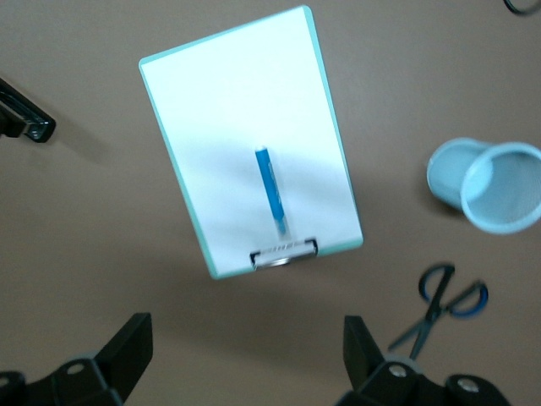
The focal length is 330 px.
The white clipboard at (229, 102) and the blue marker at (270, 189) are 12.2 cm apart.
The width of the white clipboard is 22.1 cm.
